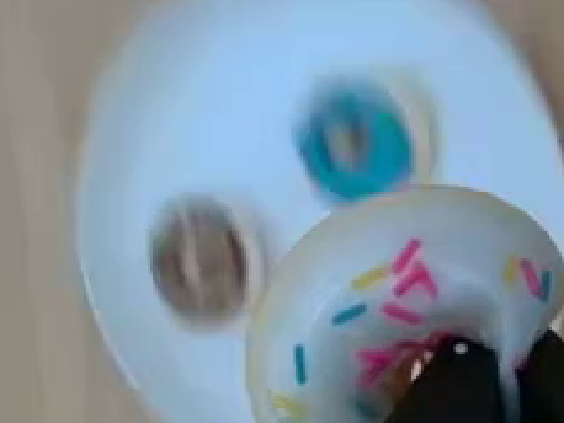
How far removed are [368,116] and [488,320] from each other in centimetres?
18.9

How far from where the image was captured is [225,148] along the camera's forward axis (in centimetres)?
31.6

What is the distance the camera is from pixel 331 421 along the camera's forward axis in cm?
10.3

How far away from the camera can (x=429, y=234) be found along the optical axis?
10.0cm

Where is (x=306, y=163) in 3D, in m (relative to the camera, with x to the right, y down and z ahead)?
(0.010, -0.017, 0.291)

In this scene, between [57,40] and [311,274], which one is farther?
[57,40]

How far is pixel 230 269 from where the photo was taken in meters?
0.315

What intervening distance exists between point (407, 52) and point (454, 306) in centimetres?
18.9

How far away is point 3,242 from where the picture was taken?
0.391 metres

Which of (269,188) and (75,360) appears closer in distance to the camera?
(269,188)

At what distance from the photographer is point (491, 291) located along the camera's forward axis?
0.319ft

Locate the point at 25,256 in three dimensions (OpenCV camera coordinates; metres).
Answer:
(-0.113, 0.021, 0.385)

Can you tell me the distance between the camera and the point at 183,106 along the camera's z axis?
1.058ft

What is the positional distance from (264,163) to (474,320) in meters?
0.216

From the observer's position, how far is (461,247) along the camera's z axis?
0.325 feet

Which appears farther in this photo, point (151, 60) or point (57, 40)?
point (57, 40)

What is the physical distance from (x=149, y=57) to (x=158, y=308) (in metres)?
0.099
